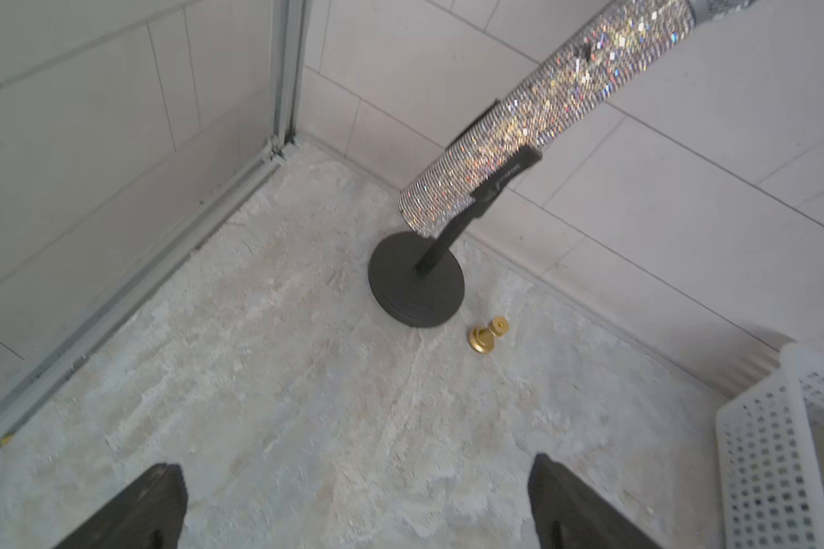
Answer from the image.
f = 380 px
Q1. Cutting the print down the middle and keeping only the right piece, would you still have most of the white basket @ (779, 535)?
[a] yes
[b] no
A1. [a] yes

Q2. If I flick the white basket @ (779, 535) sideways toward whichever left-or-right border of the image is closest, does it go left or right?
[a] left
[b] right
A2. [b] right

